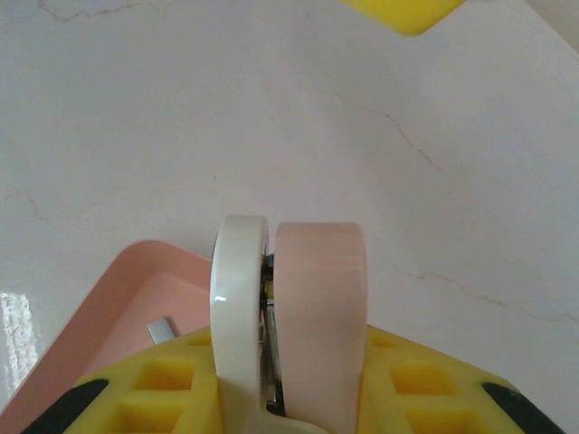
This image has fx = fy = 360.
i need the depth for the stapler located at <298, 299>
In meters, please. I'd say 0.060 m.
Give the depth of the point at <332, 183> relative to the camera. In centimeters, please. 29.5 cm from the camera.
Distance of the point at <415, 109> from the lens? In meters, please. The depth is 0.348 m.
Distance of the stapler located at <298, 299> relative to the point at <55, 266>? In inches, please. About 9.2 in apart.
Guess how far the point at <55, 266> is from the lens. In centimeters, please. That's 23.2 cm.
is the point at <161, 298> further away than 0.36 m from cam no
